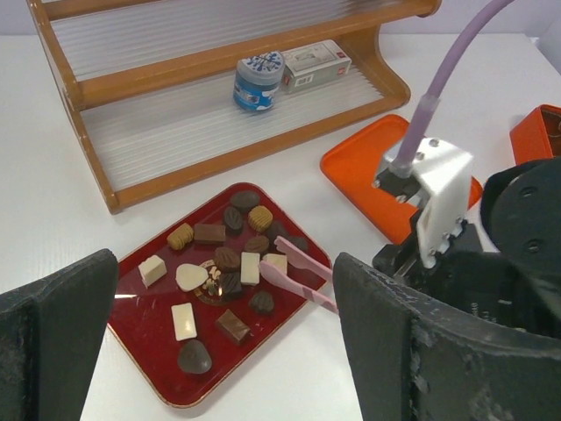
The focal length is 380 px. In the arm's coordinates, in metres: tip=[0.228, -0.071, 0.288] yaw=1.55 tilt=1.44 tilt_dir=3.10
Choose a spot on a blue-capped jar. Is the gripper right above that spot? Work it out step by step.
Blue-capped jar: at (259, 72)
Going straight down, the gripper lands at: (195, 367)
Offset right in the picture ≈ 0.058 m
Offset up in the picture ≈ 0.356 m
Picture right, in the arm's axes = (cos(yaw), sin(yaw)) = (cos(1.55), sin(1.55)) = (0.021, 1.000)
Picture up, in the arm's axes = (-sin(yaw), cos(yaw)) = (-1.000, 0.021)
Move = offset right × picture right + offset up × picture up = 0.058 × (0.021, 1.000) + 0.356 × (-1.000, 0.021) = (-0.355, 0.065) m
Goal = tip + move = (0.228, -0.071) + (-0.355, 0.065) = (-0.127, -0.006) m
Length of the move = √((-0.355)² + 0.065²) = 0.361 m
Lined up (within 0.02 m)? 0.361 ≥ 0.02, so no
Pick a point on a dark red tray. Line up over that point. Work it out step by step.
Dark red tray: at (140, 320)
Going straight down, the gripper lands at: (195, 367)
Offset right in the picture ≈ -0.061 m
Offset up in the picture ≈ 0.048 m
Picture right, in the arm's axes = (cos(yaw), sin(yaw)) = (cos(1.55), sin(1.55)) = (0.021, 1.000)
Picture up, in the arm's axes = (-sin(yaw), cos(yaw)) = (-1.000, 0.021)
Move = offset right × picture right + offset up × picture up = -0.061 × (0.021, 1.000) + 0.048 × (-1.000, 0.021) = (-0.049, -0.060) m
Goal = tip + move = (0.228, -0.071) + (-0.049, -0.060) = (0.179, -0.131) m
Length of the move = √((-0.049)² + (-0.060)²) = 0.077 m
Lined up before moving (within 0.02 m)? 0.077 ≥ 0.02, so no
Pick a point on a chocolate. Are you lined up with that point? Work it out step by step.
Chocolate: at (228, 324)
Going straight down, the gripper lands at: (195, 367)
Offset right in the picture ≈ 0.031 m
Offset up in the picture ≈ 0.045 m
Picture right, in the arm's axes = (cos(yaw), sin(yaw)) = (cos(1.55), sin(1.55)) = (0.021, 1.000)
Picture up, in the arm's axes = (-sin(yaw), cos(yaw)) = (-1.000, 0.021)
Move = offset right × picture right + offset up × picture up = 0.031 × (0.021, 1.000) + 0.045 × (-1.000, 0.021) = (-0.044, 0.032) m
Goal = tip + move = (0.228, -0.071) + (-0.044, 0.032) = (0.184, -0.039) m
Length of the move = √((-0.044)² + 0.032²) = 0.054 m
Lined up (within 0.02 m)? 0.054 ≥ 0.02, so no
